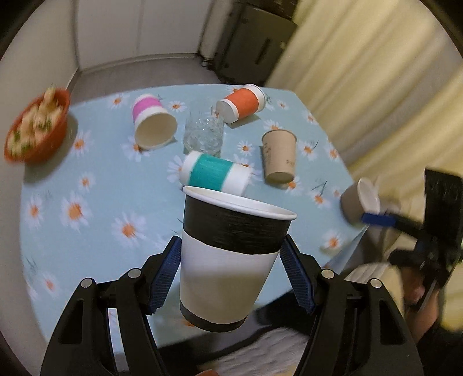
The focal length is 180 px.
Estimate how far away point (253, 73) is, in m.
1.051
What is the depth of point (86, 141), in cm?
24.7
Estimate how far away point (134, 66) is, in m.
0.986
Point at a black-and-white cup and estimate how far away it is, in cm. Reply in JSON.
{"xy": [233, 237], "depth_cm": 8.1}
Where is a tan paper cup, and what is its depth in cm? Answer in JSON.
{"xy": [278, 150], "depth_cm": 30.2}
